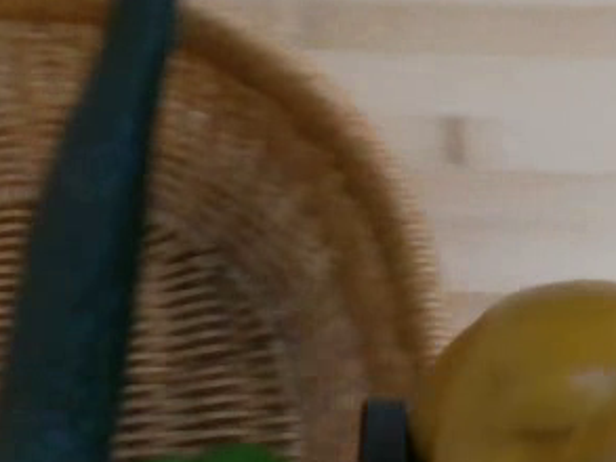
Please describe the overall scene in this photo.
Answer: A round woven basket rests on a pale wooden surface, with a long dark green object lying across its left side. A rounded, glossy yellow object is partly visible at the lower right, next to a small dark piece at the bottom edge. A bit of bright green also appears at the bottom, and the image is somewhat blurry.
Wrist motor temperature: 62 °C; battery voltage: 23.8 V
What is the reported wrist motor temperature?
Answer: The reported wrist motor temperature is 62 °C.
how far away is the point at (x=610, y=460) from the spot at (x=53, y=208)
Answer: 24cm
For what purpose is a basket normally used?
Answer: Holding or carrying items.
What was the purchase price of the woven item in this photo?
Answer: The photo does not show what it cost, so its price cannot be determined.
